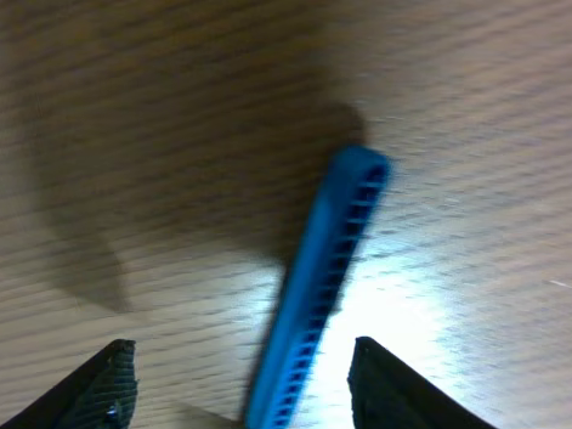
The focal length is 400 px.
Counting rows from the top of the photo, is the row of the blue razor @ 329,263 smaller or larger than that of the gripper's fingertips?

smaller

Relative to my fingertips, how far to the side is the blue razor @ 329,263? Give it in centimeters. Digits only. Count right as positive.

2

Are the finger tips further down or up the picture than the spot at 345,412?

up

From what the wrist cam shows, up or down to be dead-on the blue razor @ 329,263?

up

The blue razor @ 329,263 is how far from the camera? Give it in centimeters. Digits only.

9

